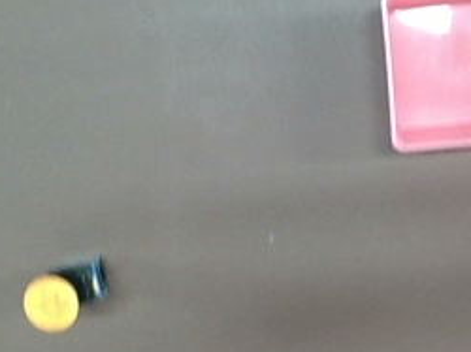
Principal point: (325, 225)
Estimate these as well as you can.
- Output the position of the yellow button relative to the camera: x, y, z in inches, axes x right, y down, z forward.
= (-7.6, 2.0, 20.1)
